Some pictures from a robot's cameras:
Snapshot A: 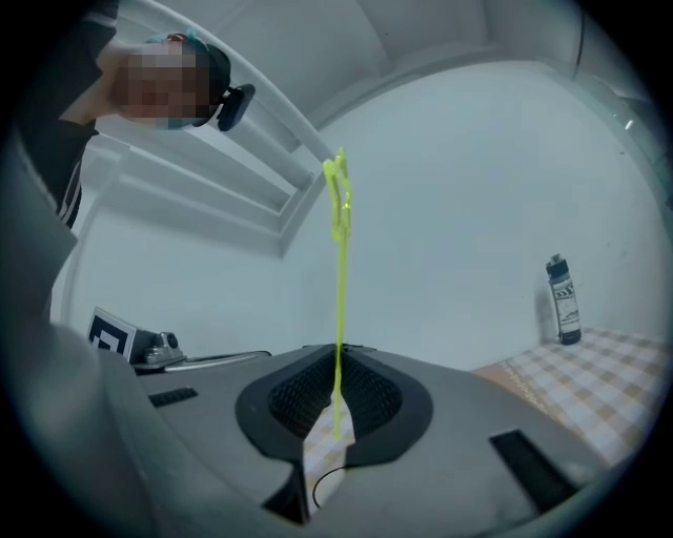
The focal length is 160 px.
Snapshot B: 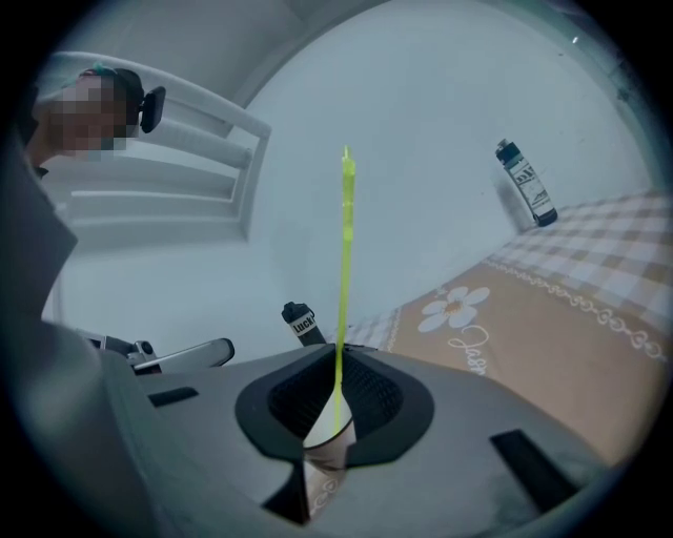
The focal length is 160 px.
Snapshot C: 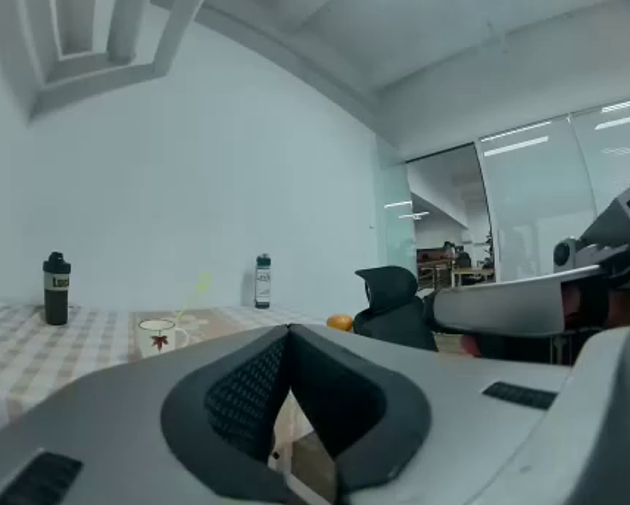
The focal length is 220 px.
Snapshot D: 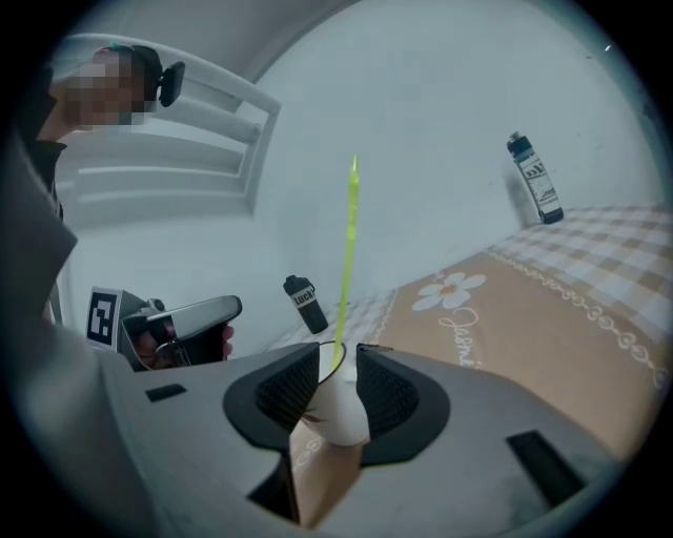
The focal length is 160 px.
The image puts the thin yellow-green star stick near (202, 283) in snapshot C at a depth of 37.2 inches.
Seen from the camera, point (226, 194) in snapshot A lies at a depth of 30.4 inches.
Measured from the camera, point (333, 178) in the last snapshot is 23.6 inches away.
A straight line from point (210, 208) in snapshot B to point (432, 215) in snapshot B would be 45.2 inches long.
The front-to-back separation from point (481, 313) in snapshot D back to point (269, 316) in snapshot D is 22.0 inches.
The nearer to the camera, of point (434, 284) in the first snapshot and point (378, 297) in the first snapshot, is point (434, 284) in the first snapshot.
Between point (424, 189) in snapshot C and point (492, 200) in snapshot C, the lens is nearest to point (492, 200) in snapshot C.
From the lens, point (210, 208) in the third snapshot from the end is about 31.3 inches away.
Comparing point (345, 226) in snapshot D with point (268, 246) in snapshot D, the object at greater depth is point (268, 246) in snapshot D.
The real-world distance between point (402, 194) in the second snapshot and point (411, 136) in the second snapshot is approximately 8.9 inches.
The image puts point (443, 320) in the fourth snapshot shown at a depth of 9.6 inches.
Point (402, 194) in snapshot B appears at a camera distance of 19.4 inches.
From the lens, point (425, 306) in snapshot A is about 19.8 inches away.
